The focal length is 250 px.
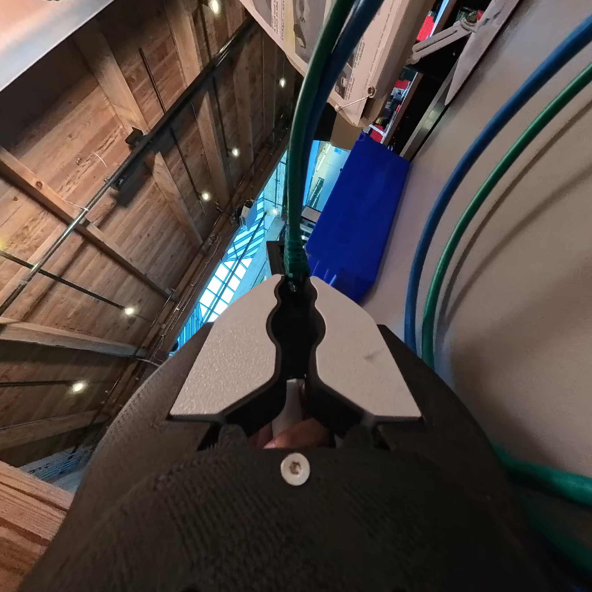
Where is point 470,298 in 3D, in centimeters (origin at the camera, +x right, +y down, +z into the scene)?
(9.2, 0.2, 13.1)

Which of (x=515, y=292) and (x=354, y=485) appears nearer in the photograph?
(x=354, y=485)

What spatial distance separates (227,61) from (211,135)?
1.175m

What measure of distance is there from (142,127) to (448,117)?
3.557 meters

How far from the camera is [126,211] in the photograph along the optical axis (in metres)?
3.429

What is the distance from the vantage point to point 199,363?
0.255ft

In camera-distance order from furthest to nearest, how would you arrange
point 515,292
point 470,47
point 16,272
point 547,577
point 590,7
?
point 16,272, point 470,47, point 590,7, point 515,292, point 547,577

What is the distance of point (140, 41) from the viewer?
8.760 feet

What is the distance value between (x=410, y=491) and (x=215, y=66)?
4532mm

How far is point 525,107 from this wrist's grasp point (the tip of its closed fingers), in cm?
18.4

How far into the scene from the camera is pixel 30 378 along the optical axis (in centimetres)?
304.0

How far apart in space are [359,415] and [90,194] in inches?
150.81

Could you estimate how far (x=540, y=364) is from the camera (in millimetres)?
83

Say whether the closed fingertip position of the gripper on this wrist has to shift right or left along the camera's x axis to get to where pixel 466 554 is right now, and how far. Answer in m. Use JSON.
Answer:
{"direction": "right", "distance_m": 0.027}

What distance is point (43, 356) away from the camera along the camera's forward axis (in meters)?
3.090

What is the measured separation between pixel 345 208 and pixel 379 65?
164 mm

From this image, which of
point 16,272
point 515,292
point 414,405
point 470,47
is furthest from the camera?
point 16,272

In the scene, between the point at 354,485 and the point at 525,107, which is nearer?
the point at 354,485

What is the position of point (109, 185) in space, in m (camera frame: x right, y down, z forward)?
(-1.878, -1.114, 2.502)

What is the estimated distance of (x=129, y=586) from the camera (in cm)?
3.7

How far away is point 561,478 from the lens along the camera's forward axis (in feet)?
0.205

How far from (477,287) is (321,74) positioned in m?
0.120

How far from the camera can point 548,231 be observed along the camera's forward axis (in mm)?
102

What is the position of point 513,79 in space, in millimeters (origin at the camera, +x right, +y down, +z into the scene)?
(167, -166, 191)

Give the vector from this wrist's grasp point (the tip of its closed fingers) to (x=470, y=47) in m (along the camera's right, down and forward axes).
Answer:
(0.250, -0.349, 0.212)

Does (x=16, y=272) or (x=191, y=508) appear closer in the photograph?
(x=191, y=508)

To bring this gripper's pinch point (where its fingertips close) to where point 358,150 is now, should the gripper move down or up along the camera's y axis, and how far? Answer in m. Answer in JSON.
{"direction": "up", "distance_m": 0.231}
